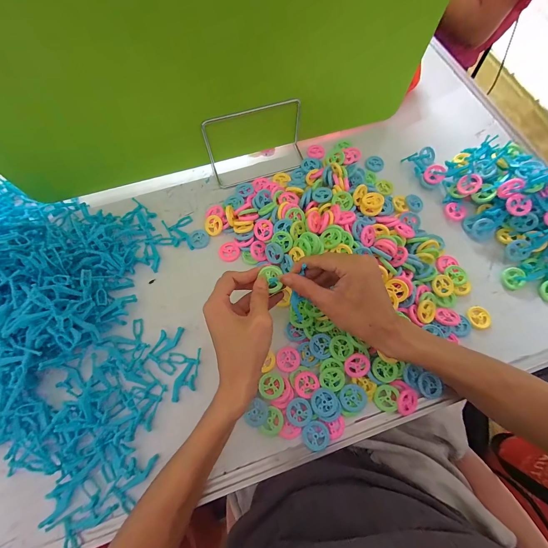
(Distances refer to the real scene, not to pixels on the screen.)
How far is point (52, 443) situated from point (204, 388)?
168mm

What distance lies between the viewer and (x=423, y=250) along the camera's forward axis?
14.49 inches

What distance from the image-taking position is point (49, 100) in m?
0.35

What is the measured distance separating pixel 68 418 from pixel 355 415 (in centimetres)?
32.6

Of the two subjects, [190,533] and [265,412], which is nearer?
[265,412]

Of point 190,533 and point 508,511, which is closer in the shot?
point 508,511

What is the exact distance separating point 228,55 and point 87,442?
0.70 metres

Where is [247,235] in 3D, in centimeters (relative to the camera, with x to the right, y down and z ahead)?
(-3.9, -5.5, 38.7)

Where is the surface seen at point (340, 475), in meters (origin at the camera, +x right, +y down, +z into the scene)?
(0.096, 0.289, 0.384)

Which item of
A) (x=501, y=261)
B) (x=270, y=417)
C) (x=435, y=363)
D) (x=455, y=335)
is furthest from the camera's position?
(x=501, y=261)

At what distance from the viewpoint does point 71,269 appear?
1.127ft

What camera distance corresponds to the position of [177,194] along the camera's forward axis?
436 mm

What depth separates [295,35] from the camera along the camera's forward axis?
1.691 ft

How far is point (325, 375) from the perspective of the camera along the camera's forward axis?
1.042ft

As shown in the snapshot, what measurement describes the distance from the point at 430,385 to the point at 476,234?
0.765ft

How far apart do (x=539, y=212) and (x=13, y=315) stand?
2.192 ft

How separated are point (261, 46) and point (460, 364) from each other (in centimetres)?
65.1

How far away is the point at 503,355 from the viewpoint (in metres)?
0.34

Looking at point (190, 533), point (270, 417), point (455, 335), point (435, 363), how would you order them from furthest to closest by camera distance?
point (190, 533), point (455, 335), point (270, 417), point (435, 363)

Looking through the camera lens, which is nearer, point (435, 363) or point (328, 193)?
point (435, 363)

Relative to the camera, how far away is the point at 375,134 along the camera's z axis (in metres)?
0.53

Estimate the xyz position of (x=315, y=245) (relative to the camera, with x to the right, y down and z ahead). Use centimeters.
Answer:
(5.3, -3.6, 34.4)

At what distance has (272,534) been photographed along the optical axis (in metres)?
0.35
